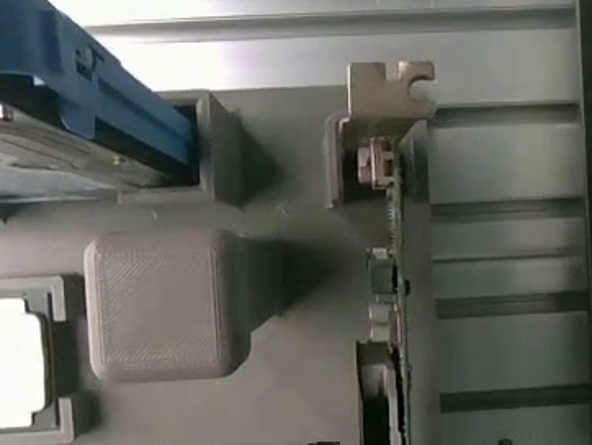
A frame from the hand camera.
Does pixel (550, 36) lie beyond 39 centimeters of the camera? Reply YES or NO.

NO

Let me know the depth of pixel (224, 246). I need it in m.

0.127 meters

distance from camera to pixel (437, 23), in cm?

26.9 centimeters

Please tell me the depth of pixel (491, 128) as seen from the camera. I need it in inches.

10.4 inches

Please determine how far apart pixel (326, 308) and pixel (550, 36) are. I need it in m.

0.147 meters

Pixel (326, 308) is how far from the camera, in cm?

26.3 centimeters

